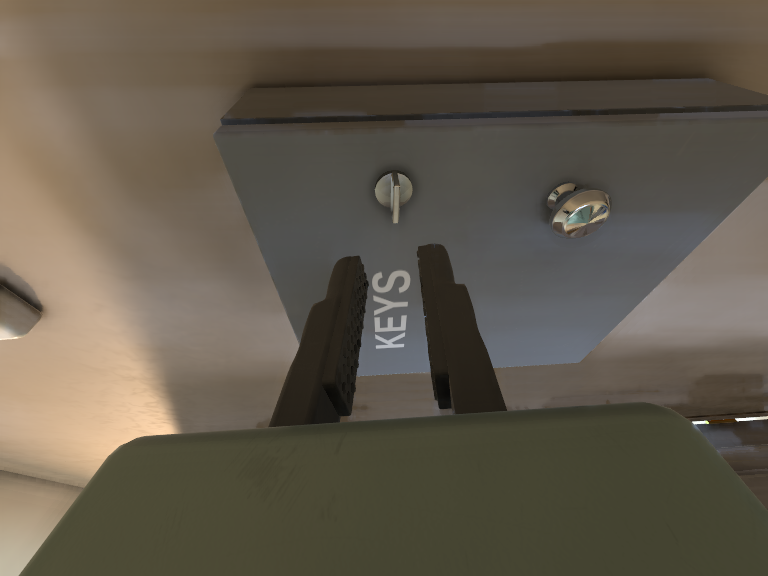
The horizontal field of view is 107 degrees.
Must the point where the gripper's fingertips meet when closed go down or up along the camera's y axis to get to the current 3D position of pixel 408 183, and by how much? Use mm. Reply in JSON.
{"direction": "up", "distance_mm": 45}

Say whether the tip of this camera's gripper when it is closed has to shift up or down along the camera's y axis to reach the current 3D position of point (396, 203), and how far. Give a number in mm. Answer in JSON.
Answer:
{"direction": "up", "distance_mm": 30}

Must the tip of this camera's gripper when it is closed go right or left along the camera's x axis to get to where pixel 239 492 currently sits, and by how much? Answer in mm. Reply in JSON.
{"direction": "left", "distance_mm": 23}

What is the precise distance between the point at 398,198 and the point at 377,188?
0.067 feet

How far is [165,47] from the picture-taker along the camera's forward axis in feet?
0.644

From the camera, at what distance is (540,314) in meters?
0.297

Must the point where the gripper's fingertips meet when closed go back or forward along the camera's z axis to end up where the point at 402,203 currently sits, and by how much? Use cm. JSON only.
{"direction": "forward", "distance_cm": 5.3}

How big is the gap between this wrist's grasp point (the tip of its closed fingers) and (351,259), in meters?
0.027

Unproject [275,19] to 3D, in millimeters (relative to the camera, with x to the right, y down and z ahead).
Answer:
(-72, -178, 189)

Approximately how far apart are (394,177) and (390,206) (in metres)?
0.024

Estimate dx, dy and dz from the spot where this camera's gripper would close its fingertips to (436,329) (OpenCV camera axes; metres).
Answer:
(0.010, 0.031, -0.058)

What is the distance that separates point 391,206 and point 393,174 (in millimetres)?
19

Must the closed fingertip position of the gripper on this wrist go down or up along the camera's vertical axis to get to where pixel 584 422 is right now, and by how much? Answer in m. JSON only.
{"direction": "down", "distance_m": 0.037}

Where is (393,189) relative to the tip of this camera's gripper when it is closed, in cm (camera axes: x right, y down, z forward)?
(0.2, -3.6, 2.8)

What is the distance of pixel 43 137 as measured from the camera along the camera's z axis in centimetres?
23.1

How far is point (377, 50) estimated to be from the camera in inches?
8.05

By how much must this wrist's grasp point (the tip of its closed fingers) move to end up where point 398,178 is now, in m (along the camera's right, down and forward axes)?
(0.005, -0.044, 0.033)

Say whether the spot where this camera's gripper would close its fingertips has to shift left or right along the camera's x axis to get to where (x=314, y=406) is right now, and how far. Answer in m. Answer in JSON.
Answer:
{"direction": "left", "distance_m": 0.019}

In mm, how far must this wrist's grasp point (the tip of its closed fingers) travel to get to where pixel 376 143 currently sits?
70

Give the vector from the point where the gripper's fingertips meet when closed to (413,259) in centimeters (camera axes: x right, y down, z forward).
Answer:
(2.0, -0.3, 9.6)
